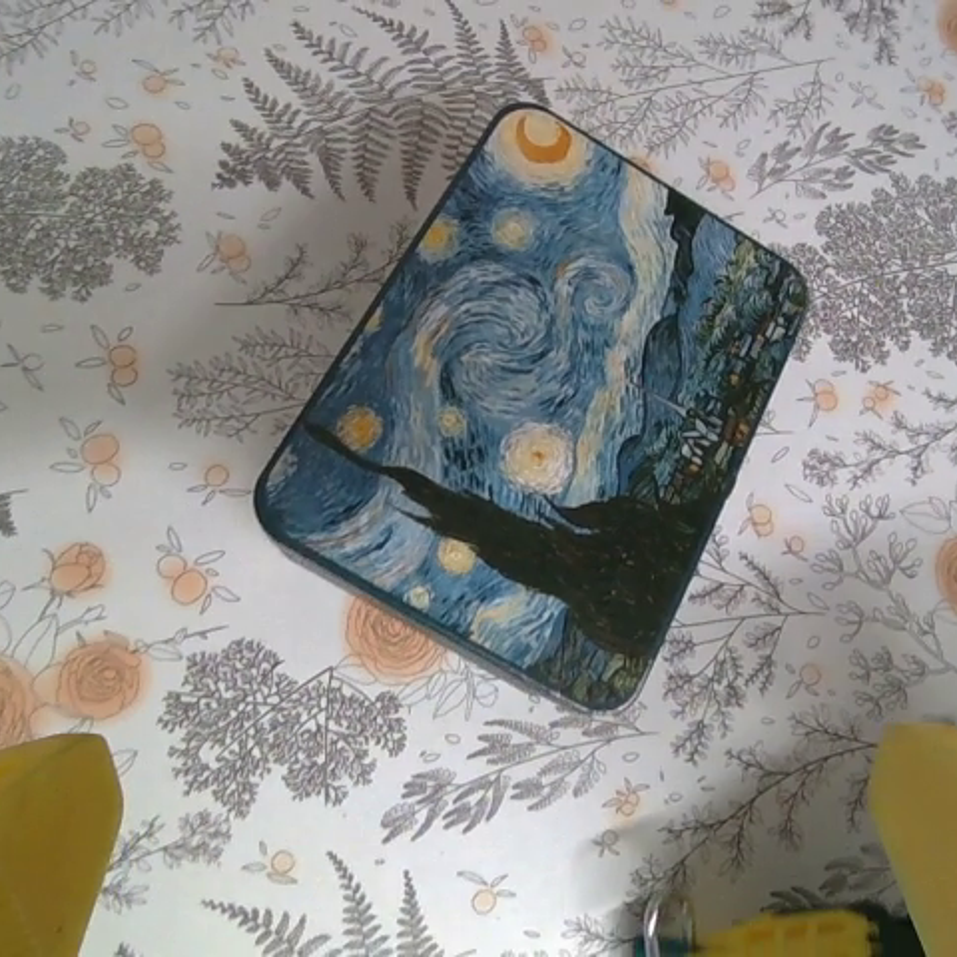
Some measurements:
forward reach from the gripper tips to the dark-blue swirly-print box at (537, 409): 15.9 centimetres
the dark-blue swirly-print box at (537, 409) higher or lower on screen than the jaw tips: Higher
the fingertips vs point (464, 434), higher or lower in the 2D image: Lower
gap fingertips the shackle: 24.3 centimetres
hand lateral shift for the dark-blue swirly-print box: Right 1.4 centimetres
